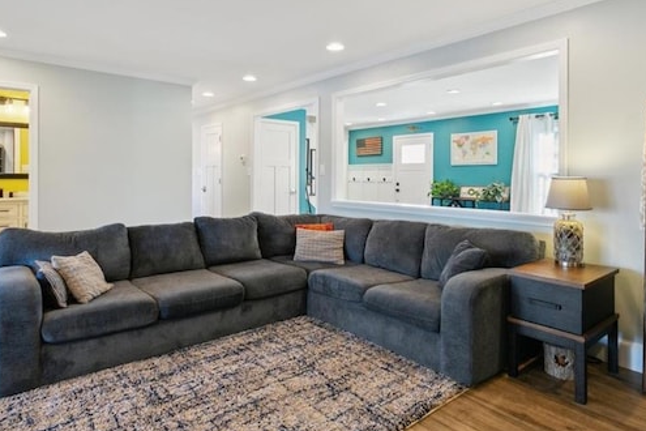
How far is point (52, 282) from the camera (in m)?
2.631
